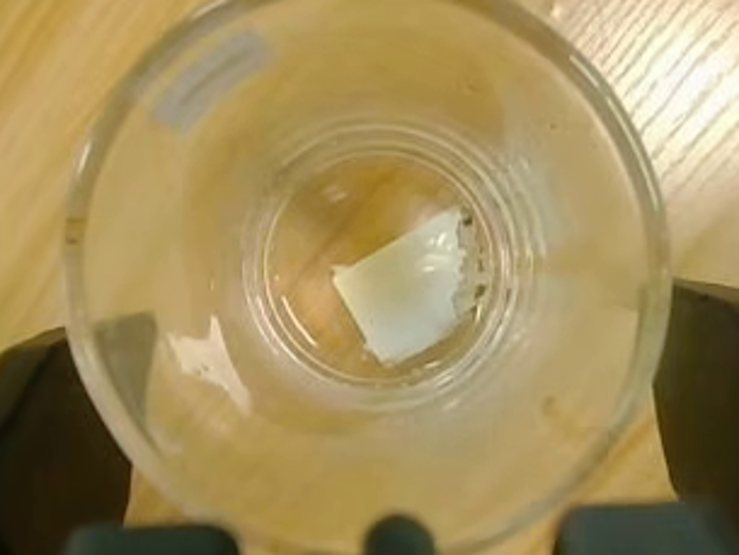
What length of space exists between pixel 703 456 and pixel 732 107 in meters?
0.10

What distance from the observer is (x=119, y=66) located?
166 mm

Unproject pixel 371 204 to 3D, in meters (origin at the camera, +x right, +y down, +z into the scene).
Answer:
(0.001, -0.016, 0.165)

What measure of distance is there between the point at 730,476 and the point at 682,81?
0.10 metres

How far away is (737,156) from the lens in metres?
0.16

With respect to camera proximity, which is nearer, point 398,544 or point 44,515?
point 398,544

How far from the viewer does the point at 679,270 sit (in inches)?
6.46

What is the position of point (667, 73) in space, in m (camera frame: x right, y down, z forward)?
(0.066, -0.044, 0.162)

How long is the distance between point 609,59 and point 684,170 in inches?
1.17

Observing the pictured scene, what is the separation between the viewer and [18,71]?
167mm

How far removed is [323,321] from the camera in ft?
0.55

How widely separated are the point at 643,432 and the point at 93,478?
123 mm

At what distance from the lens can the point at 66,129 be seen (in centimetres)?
16.7

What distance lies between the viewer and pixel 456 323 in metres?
0.17

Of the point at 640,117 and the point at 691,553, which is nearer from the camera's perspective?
the point at 691,553

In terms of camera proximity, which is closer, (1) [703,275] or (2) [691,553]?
(2) [691,553]

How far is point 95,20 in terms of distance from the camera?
166mm
